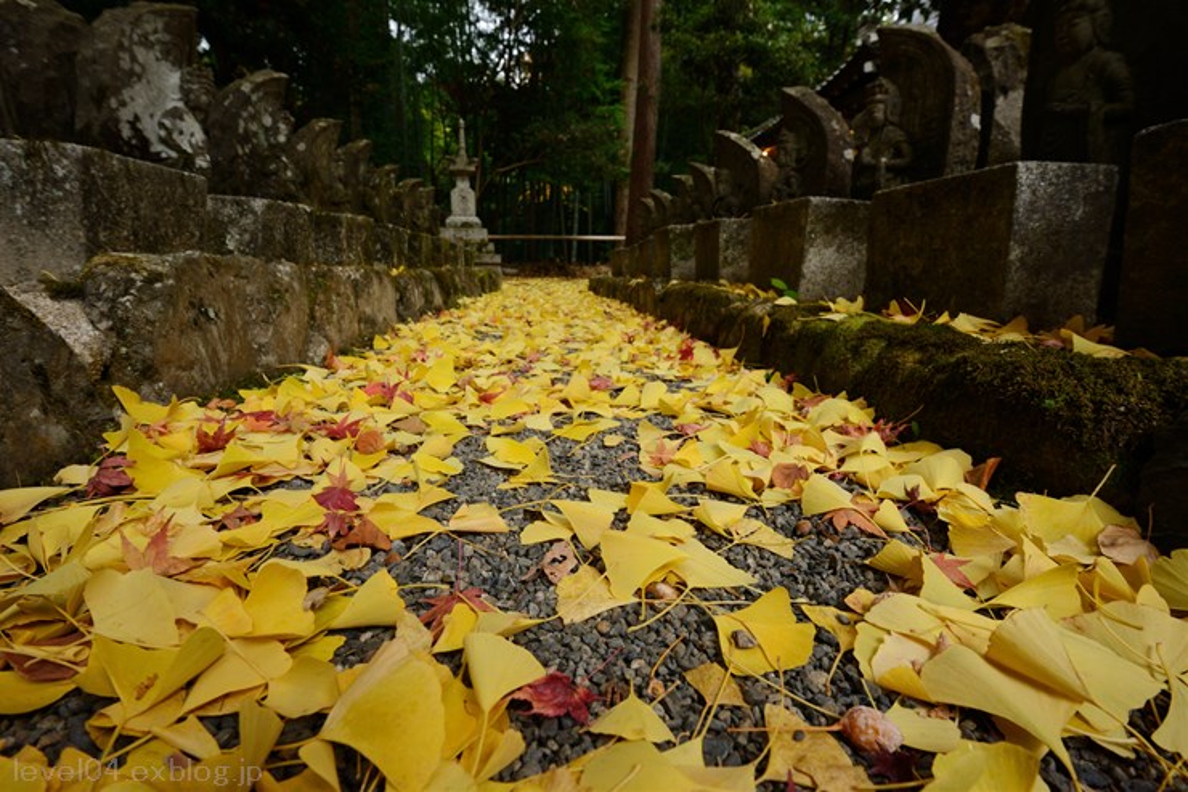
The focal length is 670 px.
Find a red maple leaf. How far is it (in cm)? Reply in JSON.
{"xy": [557, 698], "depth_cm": 30.2}
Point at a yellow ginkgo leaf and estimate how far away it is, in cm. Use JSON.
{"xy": [999, 696], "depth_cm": 29.5}
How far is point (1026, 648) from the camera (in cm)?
30.7
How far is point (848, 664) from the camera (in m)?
0.333
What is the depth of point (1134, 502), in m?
0.416
